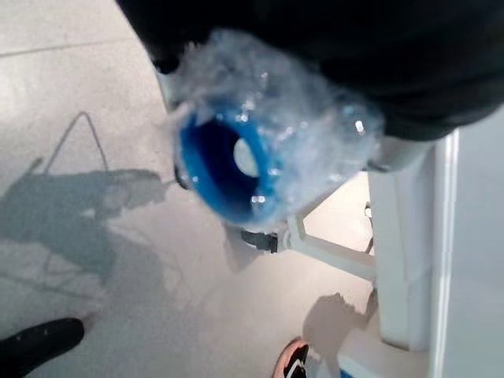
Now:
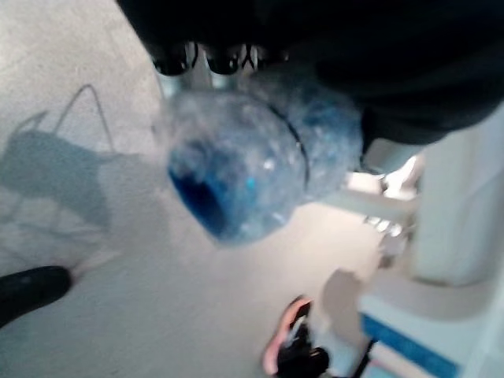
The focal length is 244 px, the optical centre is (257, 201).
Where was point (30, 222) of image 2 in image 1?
[55, 280]
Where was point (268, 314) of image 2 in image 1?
[263, 358]
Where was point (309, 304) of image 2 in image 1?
[305, 347]
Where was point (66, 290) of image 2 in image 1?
[80, 339]
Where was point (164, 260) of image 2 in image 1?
[166, 308]
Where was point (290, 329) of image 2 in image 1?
[285, 373]
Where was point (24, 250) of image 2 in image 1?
[48, 305]
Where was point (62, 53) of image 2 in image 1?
[92, 143]
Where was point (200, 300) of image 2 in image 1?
[198, 346]
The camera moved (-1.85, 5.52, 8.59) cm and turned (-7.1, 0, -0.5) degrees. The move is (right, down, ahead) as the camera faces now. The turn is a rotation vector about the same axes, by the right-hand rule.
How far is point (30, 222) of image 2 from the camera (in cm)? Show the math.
Same point in image 1: (55, 280)
Lens distortion: small
Without the rotation = (55, 280) rotated by (7.1, 0, 0.5) degrees = (61, 246)
Shift in x = 61 - 30 = 31 px
Pixels from centre = 61 - 257 = -196 px
Depth = (focal length × move right - pixels from centre × move ahead) / shift = (244 × (-1.85) - (-196) × 8.59) / 31 = (-451.4 - (-1683.64)) / 31 = 1232.24 / 31 = 39.7 cm
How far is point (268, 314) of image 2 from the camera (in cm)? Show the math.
Same point in image 1: (263, 358)
Lens distortion: small
Without the rotation = (263, 358) rotated by (7.1, 0, 0.5) degrees = (261, 318)
Shift in x = 261 - 268 = -7 px, too small to triangulate
Estimated depth ≈ 86.3 cm
